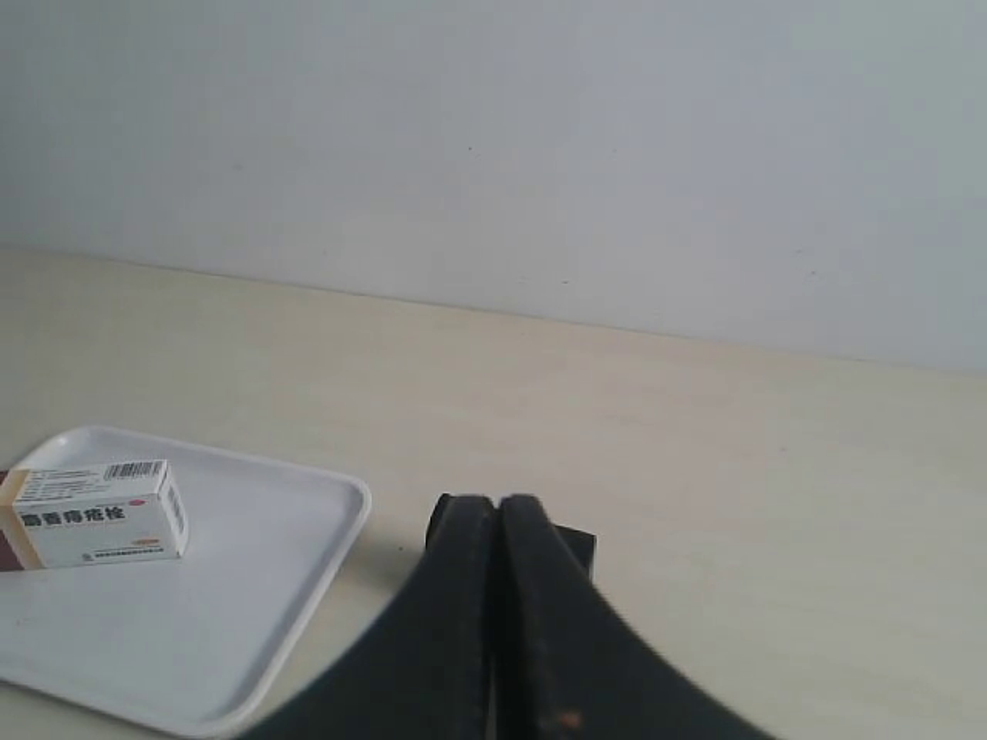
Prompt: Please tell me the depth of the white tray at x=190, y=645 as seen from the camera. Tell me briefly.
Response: 0.437 meters, roughly.

